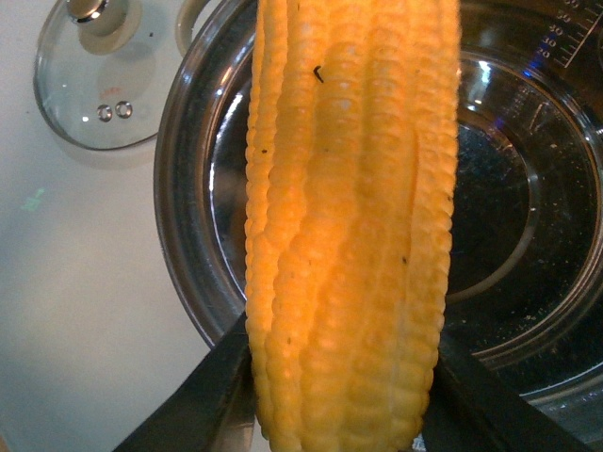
**Question:** Measure the straight-line distance from pixel 379,191 to pixel 209,80. Measure in cm.
**Answer:** 14.7 cm

**Question:** Find the distance between pixel 560,131 and the camera. Measure in cm.
**Answer:** 22.0 cm

**Question:** Work out how far pixel 209,80 is from the camera's viewpoint. Measure in cm.
**Answer:** 18.6 cm

**Question:** Checking: how far is pixel 399,325 from my camera right now? Measure in cm.
**Answer:** 7.0 cm

